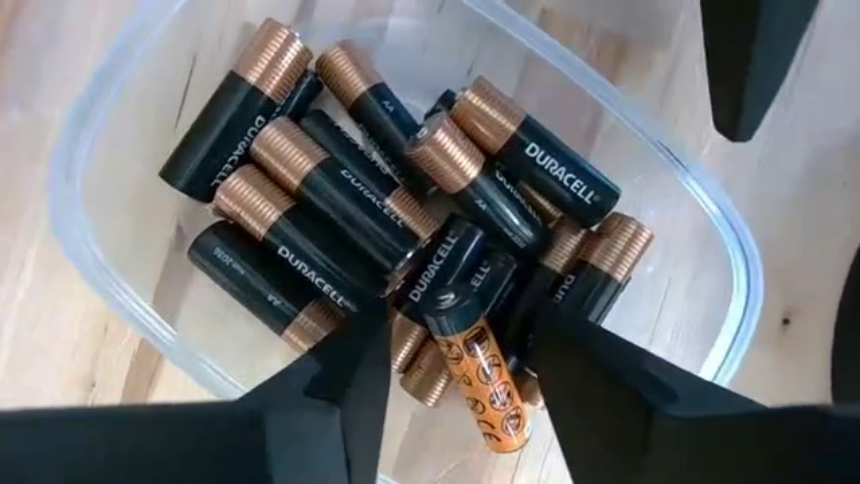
[request] the depth at the container at (126, 222)? Roughly is fine.
[reply] 0.14 m
[request] Determine the length of the orange-and-black battery at (458, 324). Roughly is fine.
[reply] 0.05 m
